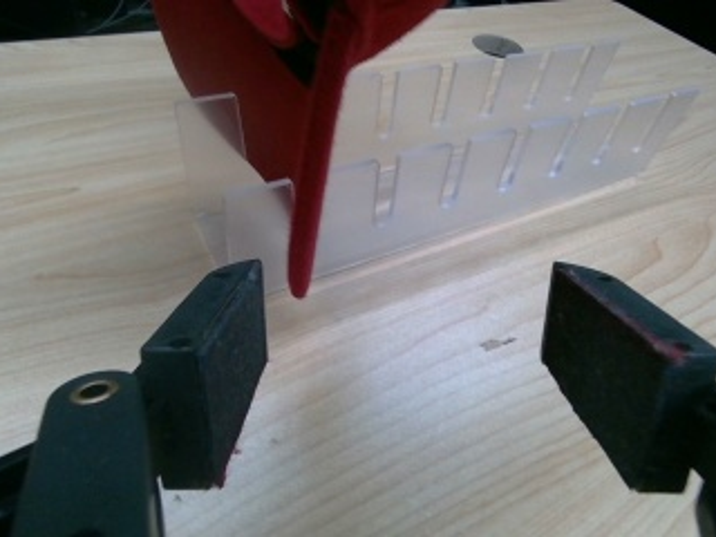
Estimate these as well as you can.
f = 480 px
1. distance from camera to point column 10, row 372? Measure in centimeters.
19 cm
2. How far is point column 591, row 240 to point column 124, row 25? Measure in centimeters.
177 cm
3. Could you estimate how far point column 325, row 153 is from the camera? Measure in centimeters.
11 cm
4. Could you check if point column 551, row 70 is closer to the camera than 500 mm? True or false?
True
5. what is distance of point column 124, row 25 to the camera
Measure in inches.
62 in
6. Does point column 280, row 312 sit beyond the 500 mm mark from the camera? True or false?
False
